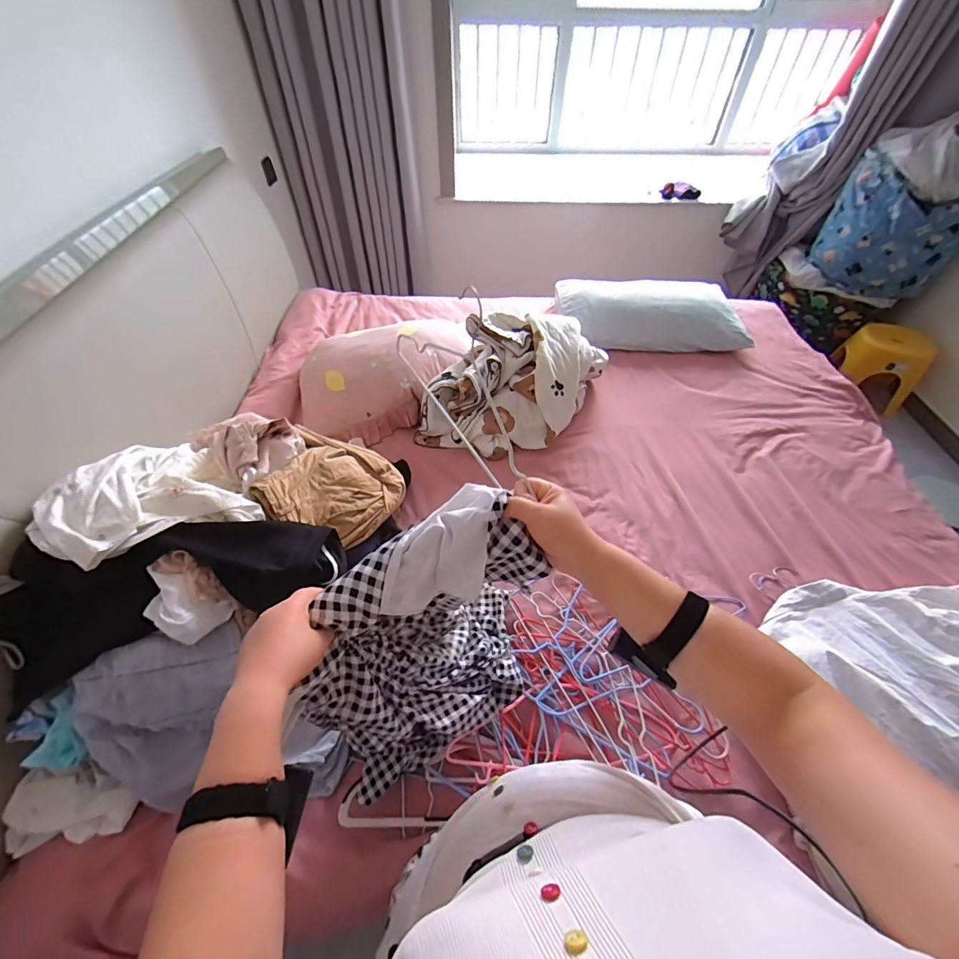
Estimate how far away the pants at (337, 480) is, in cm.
90.0
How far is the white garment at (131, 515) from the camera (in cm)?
73.8
